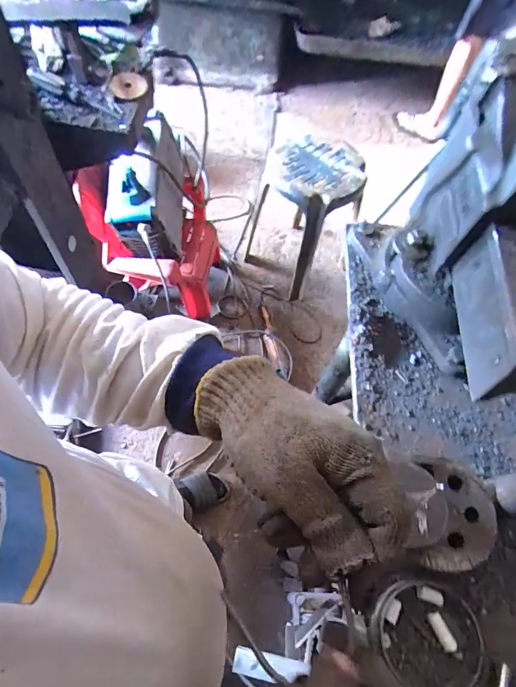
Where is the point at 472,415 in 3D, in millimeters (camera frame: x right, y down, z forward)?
(244, 91, 455)

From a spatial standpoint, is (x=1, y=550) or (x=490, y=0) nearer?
(x=1, y=550)

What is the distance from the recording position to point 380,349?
47.9 centimetres

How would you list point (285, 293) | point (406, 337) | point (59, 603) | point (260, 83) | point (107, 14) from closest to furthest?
point (59, 603)
point (406, 337)
point (107, 14)
point (285, 293)
point (260, 83)

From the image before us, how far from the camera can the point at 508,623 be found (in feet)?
1.114

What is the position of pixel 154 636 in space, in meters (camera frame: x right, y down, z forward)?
(-0.063, 0.178, 0.206)

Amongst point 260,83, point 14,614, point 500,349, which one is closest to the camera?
point 14,614

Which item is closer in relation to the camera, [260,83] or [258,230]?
[258,230]

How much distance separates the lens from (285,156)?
1450 millimetres

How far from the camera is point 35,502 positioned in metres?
0.183

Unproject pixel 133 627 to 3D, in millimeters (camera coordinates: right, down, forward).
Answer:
(-71, 164, 196)

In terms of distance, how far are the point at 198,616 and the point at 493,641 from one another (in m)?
0.285

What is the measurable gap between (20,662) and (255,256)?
5.523 feet

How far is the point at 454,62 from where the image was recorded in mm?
1942

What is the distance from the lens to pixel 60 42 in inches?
34.49

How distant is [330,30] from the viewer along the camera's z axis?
86.42 inches

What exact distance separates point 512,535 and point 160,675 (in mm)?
365

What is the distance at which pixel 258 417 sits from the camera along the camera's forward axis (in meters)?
0.217

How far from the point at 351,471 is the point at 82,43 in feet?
3.357

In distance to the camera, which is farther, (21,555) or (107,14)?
(107,14)

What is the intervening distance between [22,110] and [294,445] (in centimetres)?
67.5

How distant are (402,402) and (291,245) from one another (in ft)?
4.562

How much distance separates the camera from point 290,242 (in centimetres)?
182.4
